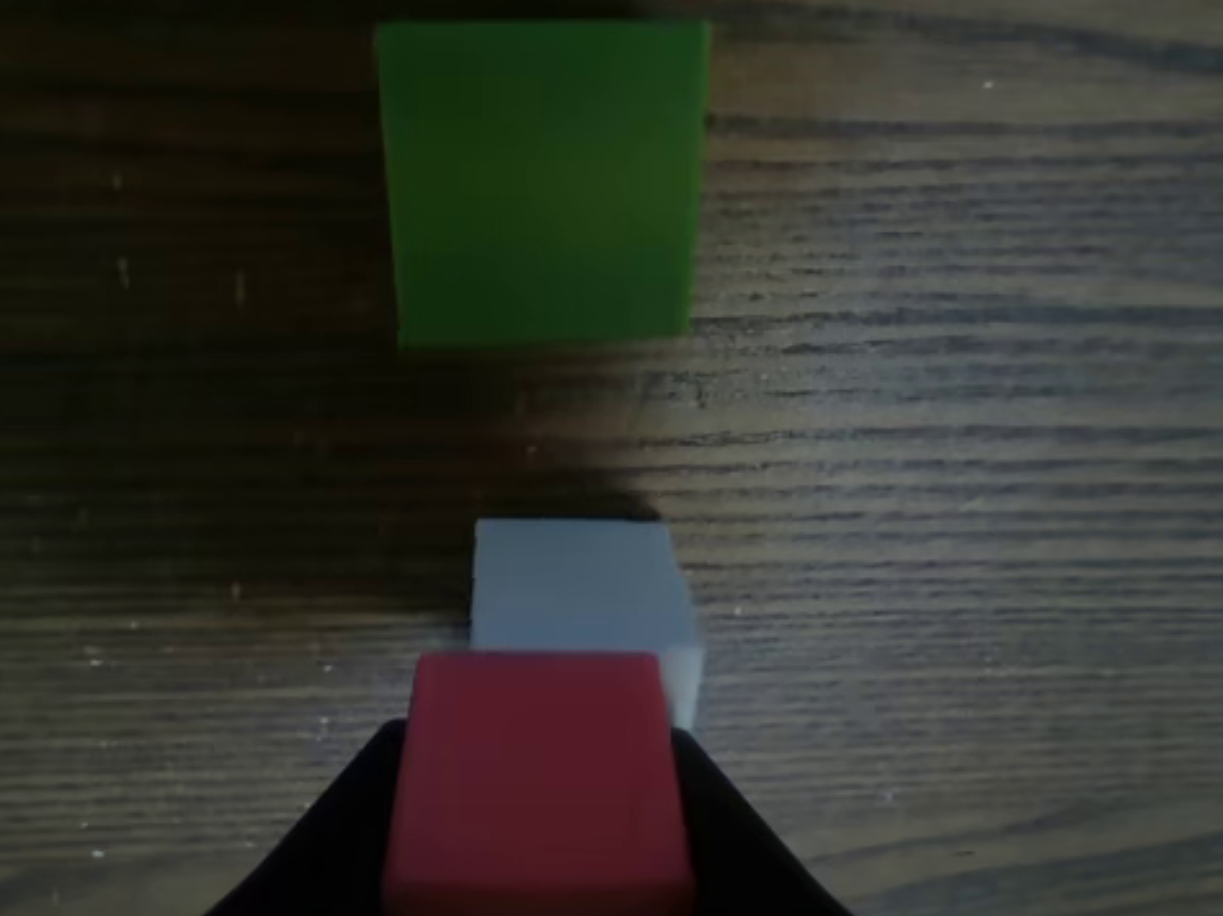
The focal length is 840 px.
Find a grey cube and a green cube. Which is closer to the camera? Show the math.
Grey cube: pixel (581, 607), depth: about 10.1 cm
Green cube: pixel (543, 181), depth: about 6.8 cm
Depths: 6.8 < 10.1
Closer: green cube
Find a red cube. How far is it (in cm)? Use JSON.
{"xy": [537, 785], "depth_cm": 7.6}
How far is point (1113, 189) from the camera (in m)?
0.10
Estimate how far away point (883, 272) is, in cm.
10.2
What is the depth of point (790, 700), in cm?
13.2
